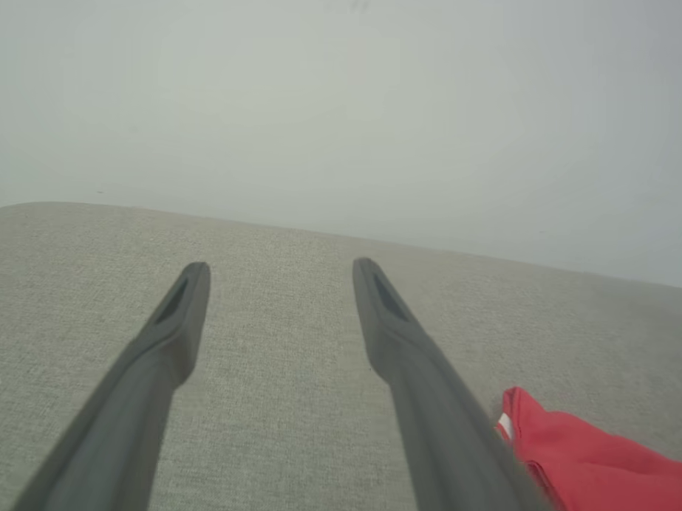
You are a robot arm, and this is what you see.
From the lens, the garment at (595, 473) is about 0.192 metres away.
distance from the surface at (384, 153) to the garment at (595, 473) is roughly 0.466 metres
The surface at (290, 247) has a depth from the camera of 0.397 metres.
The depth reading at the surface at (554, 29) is 0.496 metres.
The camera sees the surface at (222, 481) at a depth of 0.180 metres.
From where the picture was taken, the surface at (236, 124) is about 0.528 metres away.
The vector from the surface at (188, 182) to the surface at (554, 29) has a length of 0.572 metres.
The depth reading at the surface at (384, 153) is 0.568 metres.
